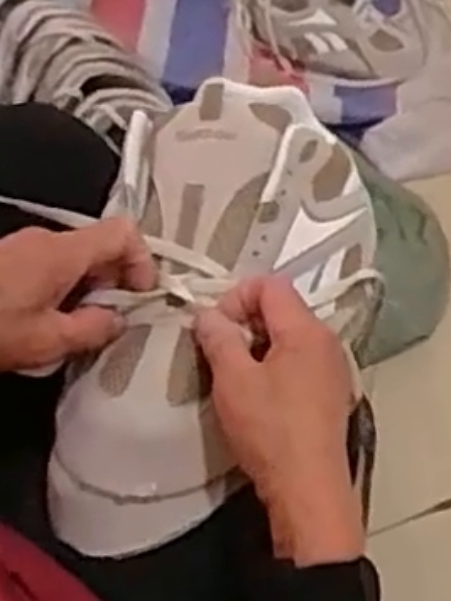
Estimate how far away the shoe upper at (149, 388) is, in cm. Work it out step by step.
Edges: (250, 84), (136, 555)
True size ~ 27.2 cm
Size in pixels = sqrt((250 - 136)**2 + (555 - 84)**2) = 485 px
Focal length ~ 1040 px
Distance from the camera = focal length * true size / size in pixels = 1040 * 27.2 / 485 = 58.3 cm
